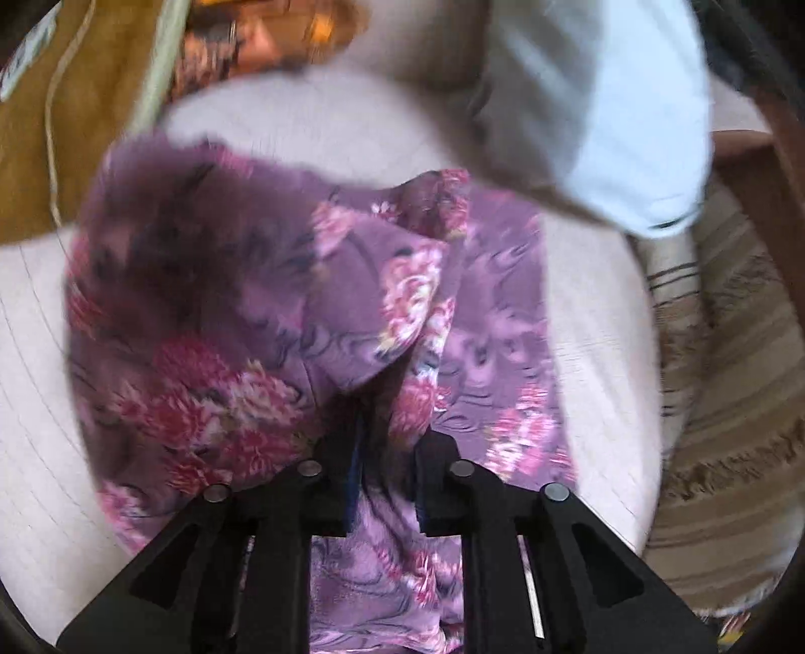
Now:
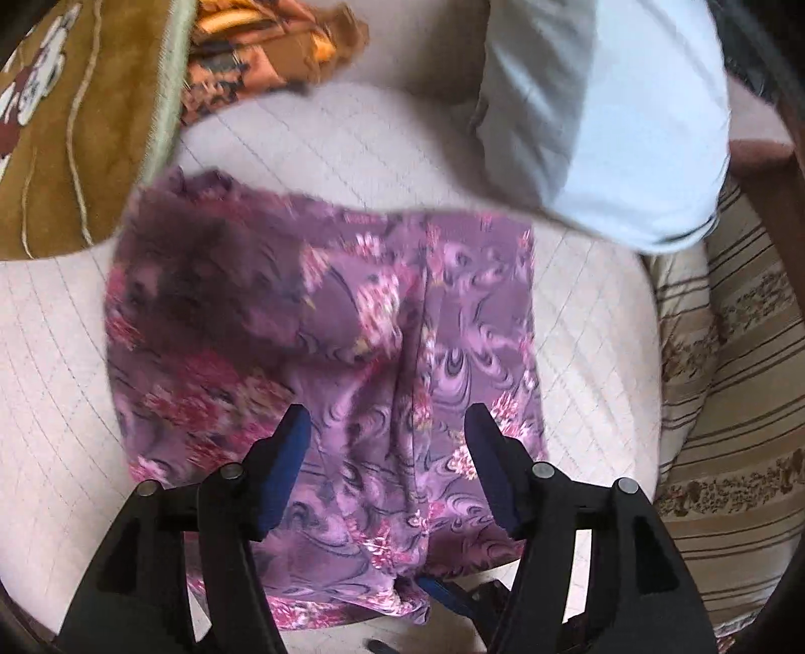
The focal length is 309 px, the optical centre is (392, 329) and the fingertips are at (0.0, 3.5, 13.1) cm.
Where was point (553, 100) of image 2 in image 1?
[567, 76]
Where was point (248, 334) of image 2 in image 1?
[241, 317]
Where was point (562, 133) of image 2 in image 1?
[576, 108]
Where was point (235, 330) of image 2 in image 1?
[225, 311]
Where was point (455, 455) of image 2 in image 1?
[489, 454]
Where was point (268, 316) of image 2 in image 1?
[268, 291]
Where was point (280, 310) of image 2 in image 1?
[284, 283]
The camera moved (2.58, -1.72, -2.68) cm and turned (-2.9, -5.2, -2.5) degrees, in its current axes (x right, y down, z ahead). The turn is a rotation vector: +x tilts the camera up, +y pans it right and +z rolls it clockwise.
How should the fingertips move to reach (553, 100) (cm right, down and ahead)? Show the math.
Match in image 1: (567, 76)
Lens distortion: too large to triangulate
Depth ≈ 13.0 cm
Right of the camera ≈ 9.8 cm
Down from the camera ≈ -13.9 cm
Offset = (right, down, depth) − fingertips = (9.8, -13.9, 13.0) − (0.0, 3.5, 13.1) = (9.8, -17.4, -0.1) cm
Between the fingers? no
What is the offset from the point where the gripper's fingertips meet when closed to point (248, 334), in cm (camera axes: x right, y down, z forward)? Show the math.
Match in image 1: (241, 317)
Lens distortion: small
Without the rotation = (241, 317) rotated by (2.9, 5.2, 2.5) degrees = (275, 296)
Parallax in y = 296 − 334 = -38 px
Pixels from centre = 296 − 329 = -33 px
Depth = (focal length × move down − pixels from centre × move ahead) ÷ parallax = (309 × (-1.72) − (-33) × (-2.68)) ÷ (-38) = (-531.48 − 88.44) ÷ (-38) = -619.92 ÷ (-38) = 16.3 cm
Right of the camera ≈ -8.3 cm
Down from the camera ≈ 0.3 cm
Offset = (right, down, depth) − fingertips = (-8.3, 0.3, 16.3) − (0.0, 3.5, 13.1) = (-8.3, -3.2, 3.2) cm
Between the fingers? no
